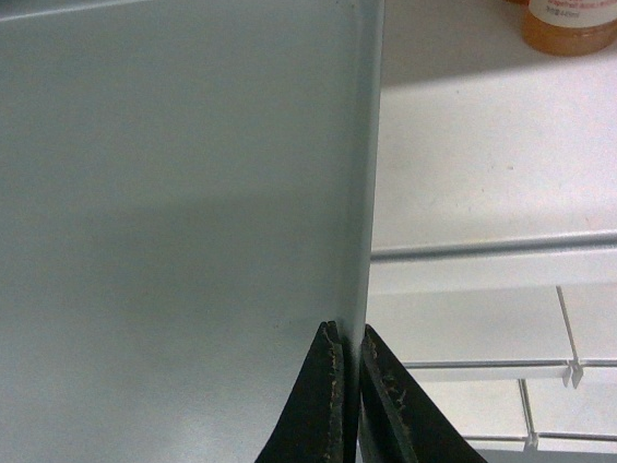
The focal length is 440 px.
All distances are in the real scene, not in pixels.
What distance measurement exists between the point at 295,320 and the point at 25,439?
0.079 meters

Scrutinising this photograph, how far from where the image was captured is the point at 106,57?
166 mm

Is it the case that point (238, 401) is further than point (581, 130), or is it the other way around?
point (581, 130)

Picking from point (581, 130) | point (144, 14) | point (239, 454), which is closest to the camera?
point (239, 454)

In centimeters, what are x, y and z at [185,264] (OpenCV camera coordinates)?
(-3.4, 0.9, 12.1)

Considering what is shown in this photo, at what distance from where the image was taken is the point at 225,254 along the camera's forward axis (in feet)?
0.394

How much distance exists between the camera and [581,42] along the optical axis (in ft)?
0.958

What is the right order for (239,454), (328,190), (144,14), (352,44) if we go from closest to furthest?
(239,454)
(328,190)
(352,44)
(144,14)

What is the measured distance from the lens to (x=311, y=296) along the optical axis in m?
0.109

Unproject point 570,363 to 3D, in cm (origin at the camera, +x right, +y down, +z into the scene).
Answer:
(28.7, 14.5, 48.0)

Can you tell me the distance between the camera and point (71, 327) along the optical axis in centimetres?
12.0

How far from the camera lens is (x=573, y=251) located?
234 millimetres

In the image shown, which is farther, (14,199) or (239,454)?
(14,199)

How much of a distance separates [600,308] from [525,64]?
0.329 m

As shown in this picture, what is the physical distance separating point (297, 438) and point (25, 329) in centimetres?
9.7

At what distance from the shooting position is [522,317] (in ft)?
1.676

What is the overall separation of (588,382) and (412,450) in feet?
1.752

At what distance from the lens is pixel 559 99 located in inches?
11.25

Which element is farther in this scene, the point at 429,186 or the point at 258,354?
the point at 429,186

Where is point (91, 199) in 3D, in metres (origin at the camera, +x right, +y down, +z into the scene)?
(-0.068, -0.010, 0.136)

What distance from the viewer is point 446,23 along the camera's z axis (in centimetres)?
35.3

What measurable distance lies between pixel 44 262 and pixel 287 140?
8.2 centimetres

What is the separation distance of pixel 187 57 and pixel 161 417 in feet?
0.395
